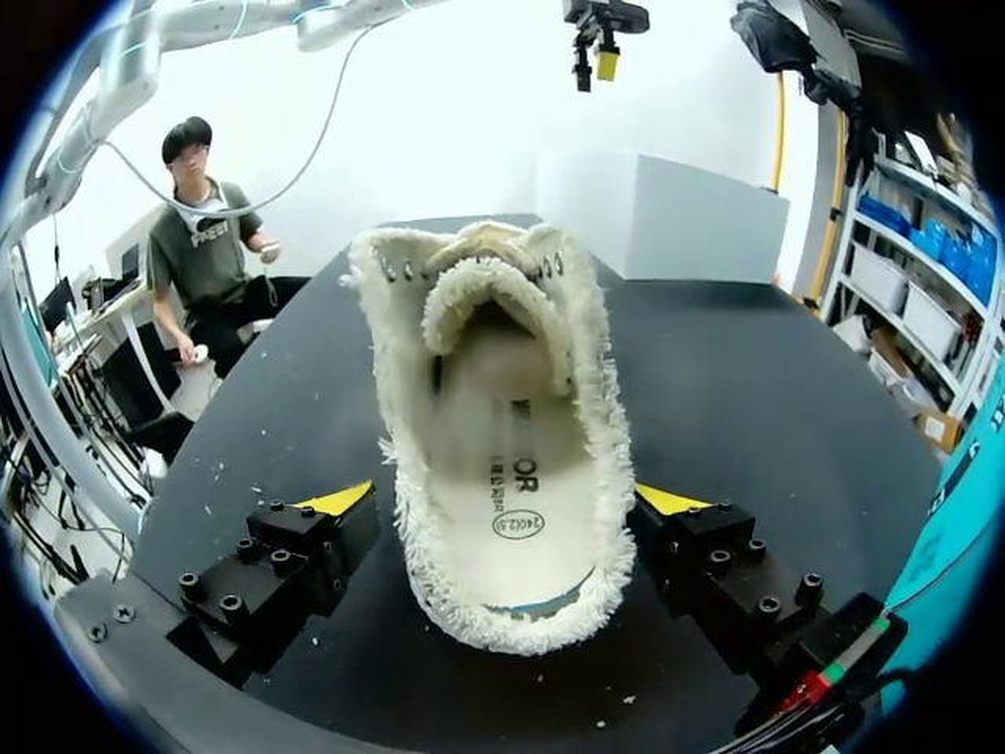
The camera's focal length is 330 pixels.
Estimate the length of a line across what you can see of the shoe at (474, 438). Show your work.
True size: about 6.9 cm
Edge pixels: (388, 457), (620, 407)
Size in the image = sqrt((620 - 388)^2 + (457 - 407)^2) = 237 px
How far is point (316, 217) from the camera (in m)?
1.18
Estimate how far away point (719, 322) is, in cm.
26.9
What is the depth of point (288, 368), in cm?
21.5
